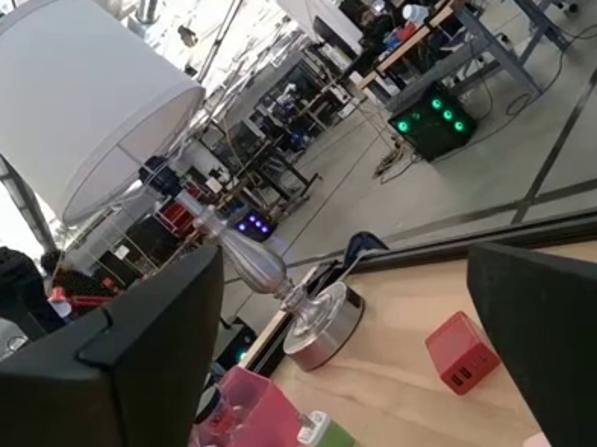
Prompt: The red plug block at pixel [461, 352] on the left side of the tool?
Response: No

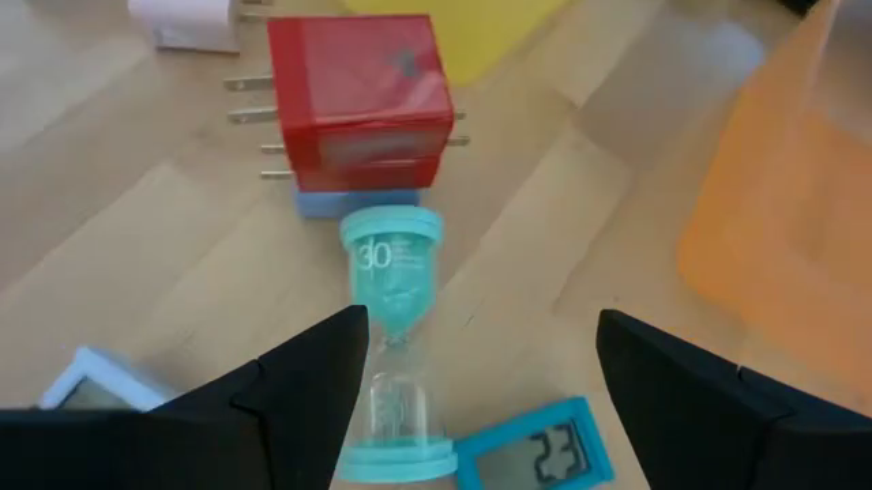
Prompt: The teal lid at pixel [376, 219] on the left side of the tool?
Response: Yes

